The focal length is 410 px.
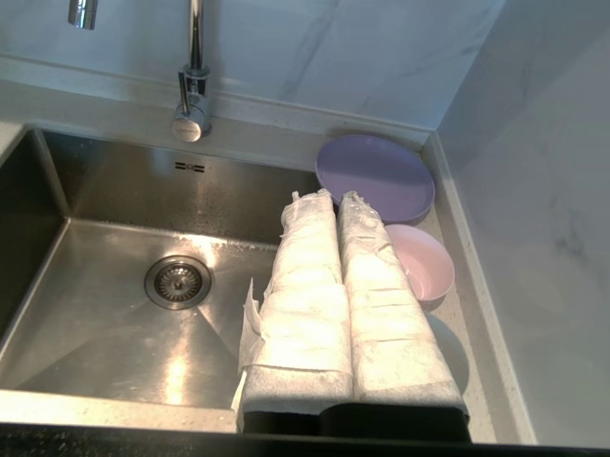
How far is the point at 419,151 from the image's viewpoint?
82.5cm

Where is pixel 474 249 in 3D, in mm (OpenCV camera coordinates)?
(253, 32, 615)

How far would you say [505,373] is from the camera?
485 mm

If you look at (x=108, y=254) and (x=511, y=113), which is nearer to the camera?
(x=511, y=113)

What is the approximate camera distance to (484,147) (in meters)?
0.64

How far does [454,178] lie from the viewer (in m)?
0.71

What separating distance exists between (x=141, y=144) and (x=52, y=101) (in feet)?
0.57

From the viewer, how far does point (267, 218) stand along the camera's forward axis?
817 millimetres

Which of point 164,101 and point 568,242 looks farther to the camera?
point 164,101

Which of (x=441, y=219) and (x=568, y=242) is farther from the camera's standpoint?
(x=441, y=219)

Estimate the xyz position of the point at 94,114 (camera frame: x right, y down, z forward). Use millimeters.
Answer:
(-361, -196, 691)

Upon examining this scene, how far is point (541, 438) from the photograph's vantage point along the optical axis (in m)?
0.45

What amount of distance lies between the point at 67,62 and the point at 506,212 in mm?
741

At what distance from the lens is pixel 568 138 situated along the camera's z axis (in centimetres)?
47.5

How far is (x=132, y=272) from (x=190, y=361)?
21.4 centimetres

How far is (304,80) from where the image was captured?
0.71m

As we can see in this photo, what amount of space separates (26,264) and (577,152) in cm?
82.6

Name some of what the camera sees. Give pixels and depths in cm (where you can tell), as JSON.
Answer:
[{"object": "lavender plate", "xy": [374, 174], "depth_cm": 73.1}, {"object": "white bowl", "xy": [454, 358]}, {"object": "side wall", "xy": [584, 223], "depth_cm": 43.8}, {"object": "pink cup", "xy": [425, 263], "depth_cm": 61.0}]
